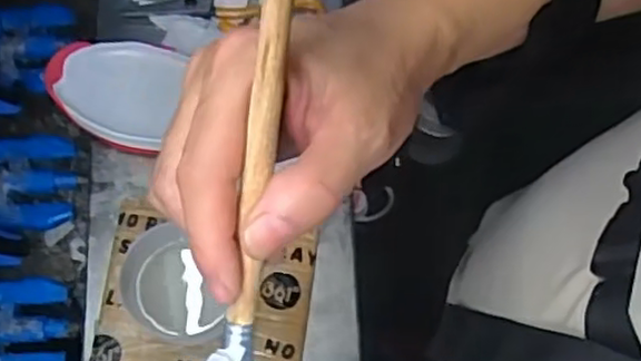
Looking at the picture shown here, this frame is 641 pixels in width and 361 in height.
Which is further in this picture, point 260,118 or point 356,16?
point 356,16

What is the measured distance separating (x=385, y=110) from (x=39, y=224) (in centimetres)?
52.4

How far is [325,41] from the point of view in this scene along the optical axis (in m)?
0.273

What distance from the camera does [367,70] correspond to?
10.89 inches

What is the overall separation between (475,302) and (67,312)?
1.399ft

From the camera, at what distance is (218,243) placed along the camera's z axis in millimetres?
252

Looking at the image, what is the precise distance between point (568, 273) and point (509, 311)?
39mm

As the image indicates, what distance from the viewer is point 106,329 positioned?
62.7cm

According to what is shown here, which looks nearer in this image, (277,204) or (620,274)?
(277,204)

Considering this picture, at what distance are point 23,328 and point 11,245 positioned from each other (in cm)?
7.7

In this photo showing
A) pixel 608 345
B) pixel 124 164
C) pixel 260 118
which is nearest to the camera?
pixel 260 118

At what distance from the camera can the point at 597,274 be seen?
316 millimetres

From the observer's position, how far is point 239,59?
25.7 cm

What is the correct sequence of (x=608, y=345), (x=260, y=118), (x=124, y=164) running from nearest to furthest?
(x=260, y=118) < (x=608, y=345) < (x=124, y=164)

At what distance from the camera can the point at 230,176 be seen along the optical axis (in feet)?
0.820

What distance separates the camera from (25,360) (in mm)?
656

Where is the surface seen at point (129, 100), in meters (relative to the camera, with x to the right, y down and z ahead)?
(-0.175, -0.071, 0.683)

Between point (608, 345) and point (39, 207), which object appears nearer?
point (608, 345)

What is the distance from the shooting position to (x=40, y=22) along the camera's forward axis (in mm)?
783

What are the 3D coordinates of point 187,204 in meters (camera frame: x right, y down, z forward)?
(-0.045, 0.008, 0.250)

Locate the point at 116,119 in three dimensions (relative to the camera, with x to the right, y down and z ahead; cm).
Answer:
(-18.6, -5.4, 67.6)

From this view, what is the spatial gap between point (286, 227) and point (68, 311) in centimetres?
49.6
